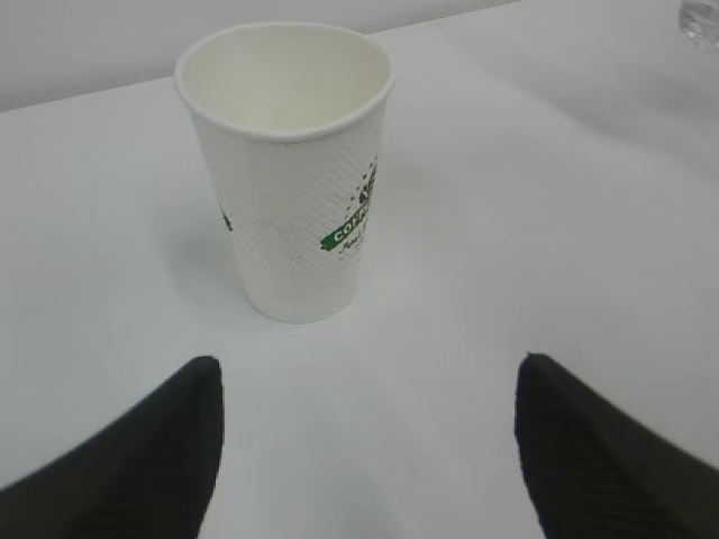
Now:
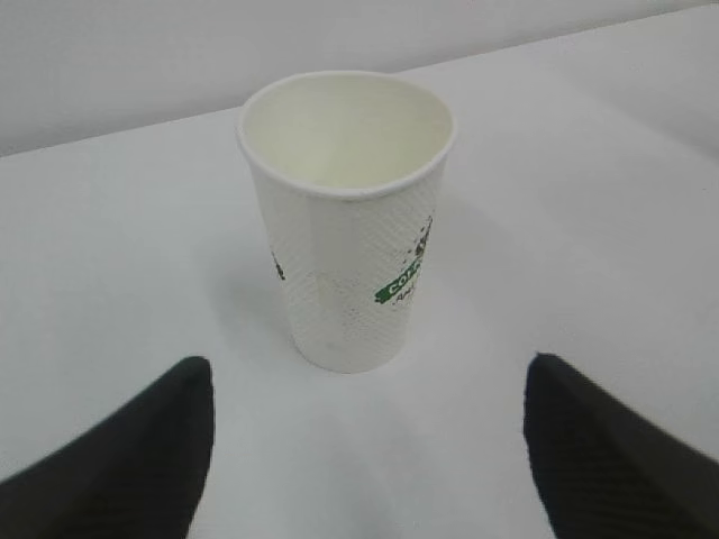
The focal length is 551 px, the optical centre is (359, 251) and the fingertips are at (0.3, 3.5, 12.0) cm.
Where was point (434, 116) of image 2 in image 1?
[371, 63]
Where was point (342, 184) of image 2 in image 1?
[281, 128]
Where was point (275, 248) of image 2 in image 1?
[221, 198]
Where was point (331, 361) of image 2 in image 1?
[283, 311]
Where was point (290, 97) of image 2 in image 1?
[230, 48]
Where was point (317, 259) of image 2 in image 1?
[261, 207]
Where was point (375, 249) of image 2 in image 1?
[317, 194]
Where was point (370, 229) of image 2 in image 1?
[310, 173]
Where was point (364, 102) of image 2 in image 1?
[305, 54]
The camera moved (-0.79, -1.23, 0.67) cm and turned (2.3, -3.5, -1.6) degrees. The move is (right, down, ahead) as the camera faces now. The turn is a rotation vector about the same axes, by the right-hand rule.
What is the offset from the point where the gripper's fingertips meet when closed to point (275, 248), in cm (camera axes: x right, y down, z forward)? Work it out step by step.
In image 1: (221, 198)
Lens distortion: small
Corrected for the turn = (221, 198) rotated by (-2.3, 3.5, 1.6) degrees = (258, 218)
Parallax in y = 218 - 248 = -30 px
Pixels from centre = 218 - 251 = -33 px
Depth = (focal length * move down - pixels from centre * move ahead) / parallax = (551 * (-1.23) - (-33) * 0.67) / (-30) = (-677.73 - (-22.11)) / (-30) = -655.62 / (-30) = 21.9 cm
Right of the camera = (x - centre x) * depth / focal length = (275 - 359) * 21.9 / 551 = -3.3 cm
Down from the camera = (y - centre y) * depth / focal length = (248 - 251) * 21.9 / 551 = -0.1 cm
From the fingertips = (right, down, depth) - fingertips = (-3.3, -0.1, 21.9) - (0.3, 3.5, 12.0) = (-3.6, -3.6, 9.9) cm
Is that point where the fingertips would close? no
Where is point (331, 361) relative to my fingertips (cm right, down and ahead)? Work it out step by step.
In image 1: (283, 311)
Lens distortion: small
Corrected for the turn = (283, 311) rotated by (-2.3, 3.5, 1.6) degrees = (315, 331)
Parallax in y = 331 - 361 = -30 px
Pixels from centre = 331 - 251 = 80 px
Depth = (focal length * move down - pixels from centre * move ahead) / parallax = (551 * (-1.23) - 80 * 0.67) / (-30) = (-677.73 - 53.6) / (-30) = -731.33 / (-30) = 24.4 cm
Right of the camera = (x - centre x) * depth / focal length = (331 - 359) * 24.4 / 551 = -1.2 cm
Down from the camera = (y - centre y) * depth / focal length = (361 - 251) * 24.4 / 551 = 4.9 cm
From the fingertips = (right, down, depth) - fingertips = (-1.2, 4.9, 24.4) - (0.3, 3.5, 12.0) = (-1.5, 1.4, 12.4) cm
Is that point where the fingertips would close? no
